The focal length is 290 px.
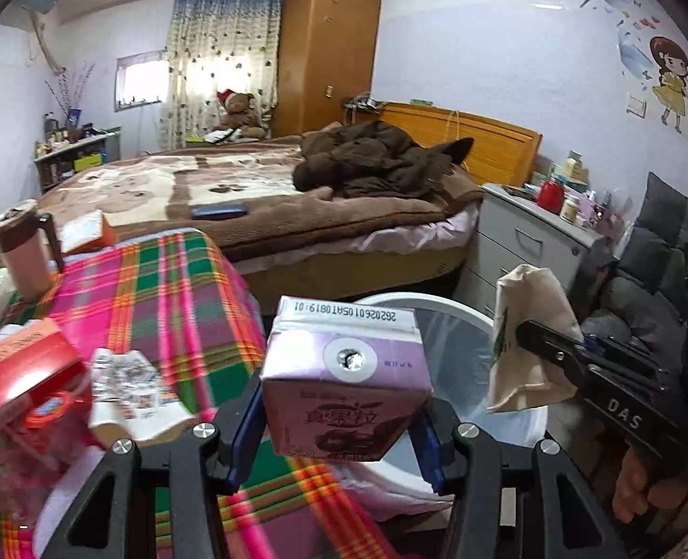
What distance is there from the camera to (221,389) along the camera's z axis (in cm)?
20.8

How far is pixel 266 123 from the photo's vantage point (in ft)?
7.632

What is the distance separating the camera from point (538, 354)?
14.1cm

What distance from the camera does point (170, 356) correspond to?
0.224 meters

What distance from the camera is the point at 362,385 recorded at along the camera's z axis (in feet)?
0.244

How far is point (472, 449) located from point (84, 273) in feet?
1.591

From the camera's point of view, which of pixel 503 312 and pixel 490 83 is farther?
pixel 490 83

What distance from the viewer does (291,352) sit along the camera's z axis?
0.080m

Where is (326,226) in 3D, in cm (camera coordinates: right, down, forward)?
(-3.9, -12.3, 67.6)

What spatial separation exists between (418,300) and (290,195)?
633mm

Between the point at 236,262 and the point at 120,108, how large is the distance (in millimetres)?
2478

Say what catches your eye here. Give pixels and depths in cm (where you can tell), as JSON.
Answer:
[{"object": "pink mug", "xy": [23, 247]}, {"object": "purple drink carton", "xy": [346, 380], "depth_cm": 7.5}, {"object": "crumpled wrapper", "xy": [125, 380], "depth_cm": 17.4}, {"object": "brown coat", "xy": [377, 162], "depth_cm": 88.1}, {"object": "red box", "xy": [21, 375]}, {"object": "bed", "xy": [253, 195], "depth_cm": 83.5}]

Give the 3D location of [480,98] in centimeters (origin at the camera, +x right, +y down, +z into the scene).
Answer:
(69.3, -92.9, 116.1)

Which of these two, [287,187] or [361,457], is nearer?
[361,457]

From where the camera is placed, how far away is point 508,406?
0.489 ft

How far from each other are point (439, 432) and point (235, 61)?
2.869 meters

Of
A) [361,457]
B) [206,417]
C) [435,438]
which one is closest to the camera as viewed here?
[435,438]

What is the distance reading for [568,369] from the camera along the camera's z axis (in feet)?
0.371
